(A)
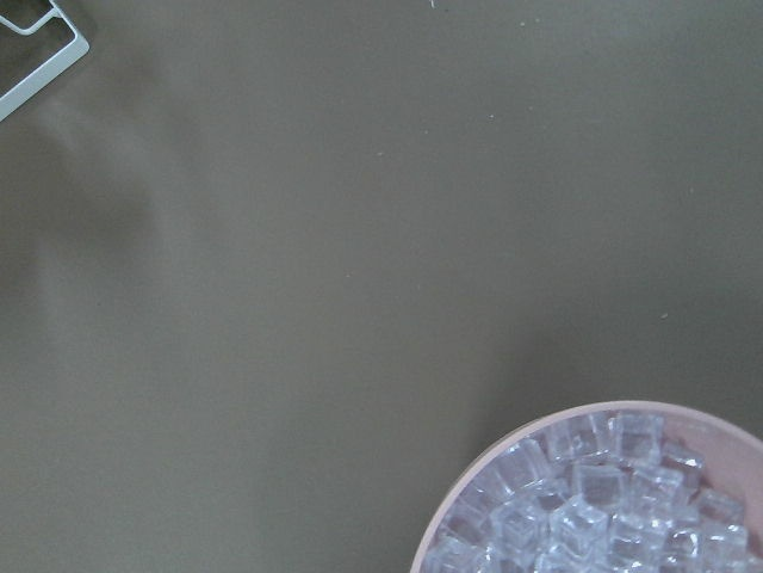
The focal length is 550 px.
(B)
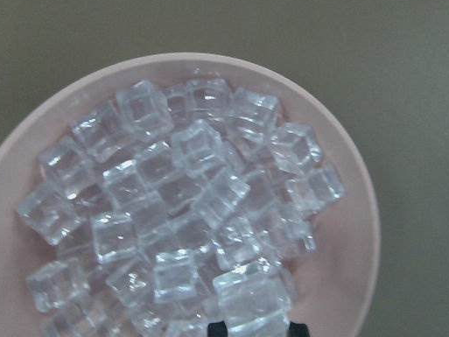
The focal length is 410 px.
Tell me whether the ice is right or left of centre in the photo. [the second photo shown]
Left.

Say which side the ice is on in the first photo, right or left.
Right.

